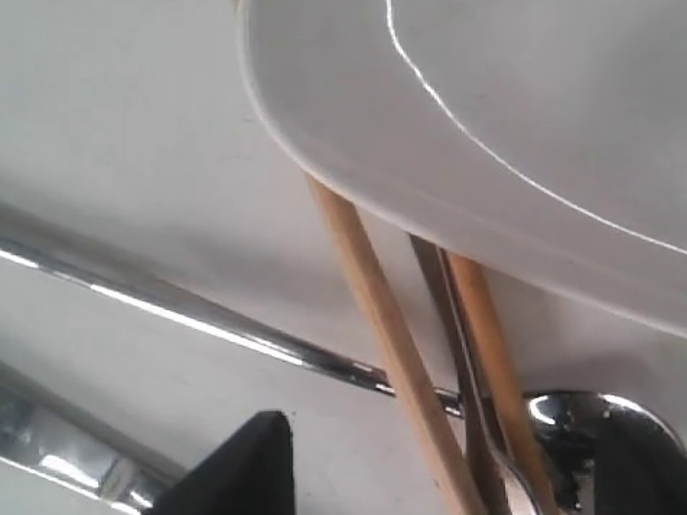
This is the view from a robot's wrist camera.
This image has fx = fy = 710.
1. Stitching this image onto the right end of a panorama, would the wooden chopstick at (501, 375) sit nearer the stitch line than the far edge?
No.
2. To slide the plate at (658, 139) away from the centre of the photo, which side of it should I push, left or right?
Left.
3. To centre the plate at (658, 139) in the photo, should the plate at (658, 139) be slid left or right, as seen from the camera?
Left.
